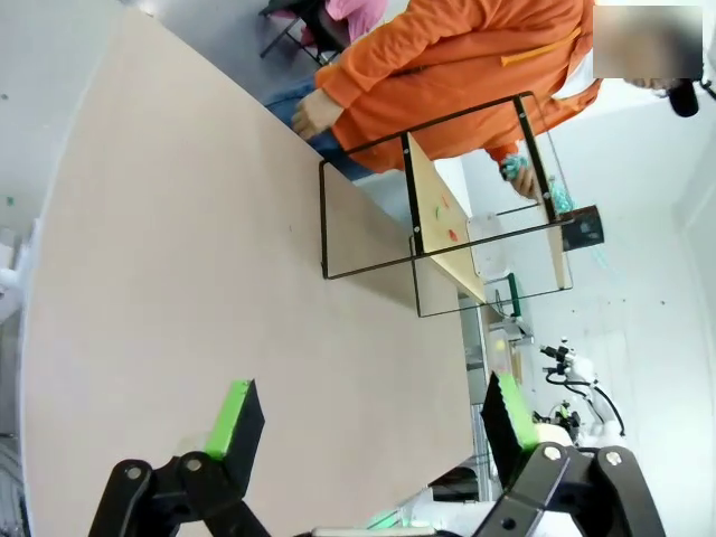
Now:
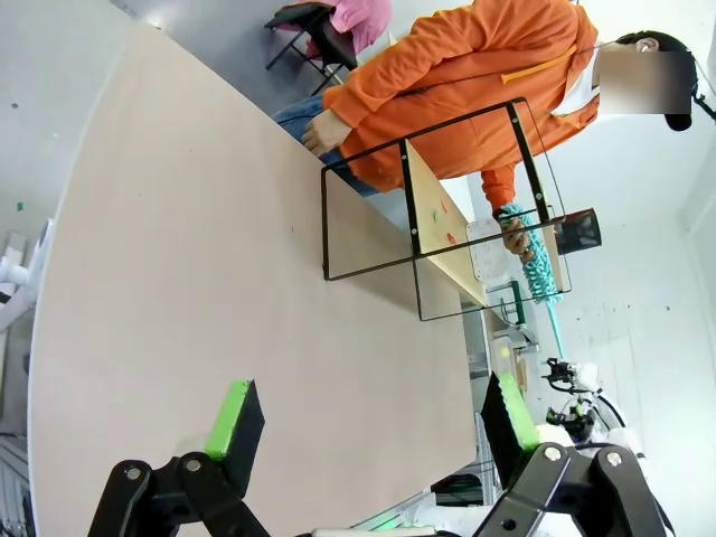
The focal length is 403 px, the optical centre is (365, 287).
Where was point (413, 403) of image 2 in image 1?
[411, 402]
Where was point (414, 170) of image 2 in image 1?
[416, 166]
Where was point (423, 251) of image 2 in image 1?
[426, 250]
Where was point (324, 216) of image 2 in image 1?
[322, 211]
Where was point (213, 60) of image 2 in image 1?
[207, 49]
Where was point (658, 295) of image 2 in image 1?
[653, 289]
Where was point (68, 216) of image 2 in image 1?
[52, 220]
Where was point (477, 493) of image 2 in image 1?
[472, 486]
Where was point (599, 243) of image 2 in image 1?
[601, 240]
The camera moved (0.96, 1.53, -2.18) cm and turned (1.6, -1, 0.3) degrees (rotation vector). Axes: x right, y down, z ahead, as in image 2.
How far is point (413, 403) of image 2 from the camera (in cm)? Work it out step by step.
In image 1: (411, 402)
Lens distortion: small
Corrected for the turn = (411, 402) rotated by (-1.6, 1, -0.3) degrees = (419, 414)
Disparity in y = 414 − 403 = 11 px
Pixels from centre = 414 − 287 = 127 px
Depth = (focal length × move down − pixels from centre × move ahead) / disparity = (403 × 1.53 − 127 × (-2.18)) / 11 = (616.59 − (-276.86)) / 11 = 893.45 / 11 = 81.2 cm
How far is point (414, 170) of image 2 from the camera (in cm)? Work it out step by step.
In image 1: (416, 166)
Lens distortion: small
Corrected for the turn = (416, 166) rotated by (-1.6, 1, -0.3) degrees = (422, 178)
Disparity in x = 422 − 414 = 8 px, too small to triangulate
Estimated depth ≈ 59.8 cm
